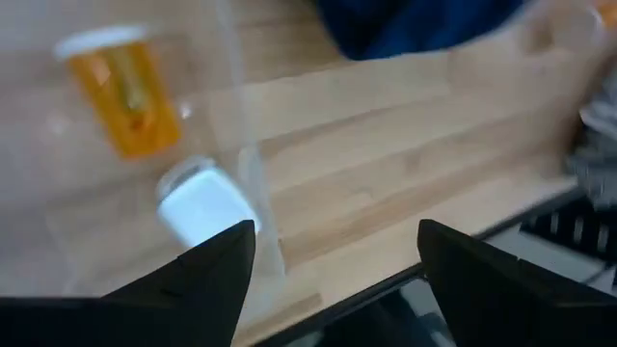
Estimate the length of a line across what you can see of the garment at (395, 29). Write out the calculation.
Actual span ≈ 10.7 cm
Edge pixels: (328, 29), (493, 29)
Apparent span = 493 - 328 = 165 px
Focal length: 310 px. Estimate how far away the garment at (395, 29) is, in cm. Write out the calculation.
Depth = focal length · actual span / apparent span = 310 · 10.7 / 165 = 20.1 cm
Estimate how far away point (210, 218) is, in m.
0.17
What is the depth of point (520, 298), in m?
0.06
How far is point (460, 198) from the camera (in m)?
0.38
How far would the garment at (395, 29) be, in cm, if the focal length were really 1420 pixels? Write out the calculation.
Depth = focal length · actual span / apparent span = 1420 · 10.7 / 165 = 92.1 cm
